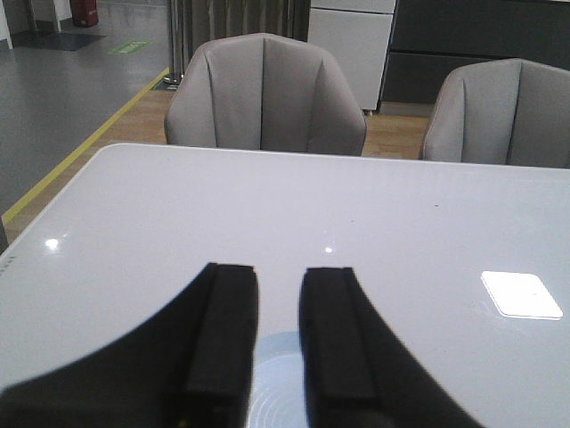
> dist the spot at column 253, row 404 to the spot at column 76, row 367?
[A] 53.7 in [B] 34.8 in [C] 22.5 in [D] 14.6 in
D
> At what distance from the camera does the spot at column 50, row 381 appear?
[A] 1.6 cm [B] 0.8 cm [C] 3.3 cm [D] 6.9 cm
D
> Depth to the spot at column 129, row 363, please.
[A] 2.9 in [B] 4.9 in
A
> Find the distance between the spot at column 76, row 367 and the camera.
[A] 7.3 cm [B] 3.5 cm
A
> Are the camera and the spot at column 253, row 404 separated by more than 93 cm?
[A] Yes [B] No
B
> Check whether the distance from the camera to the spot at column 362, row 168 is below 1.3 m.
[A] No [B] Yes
B
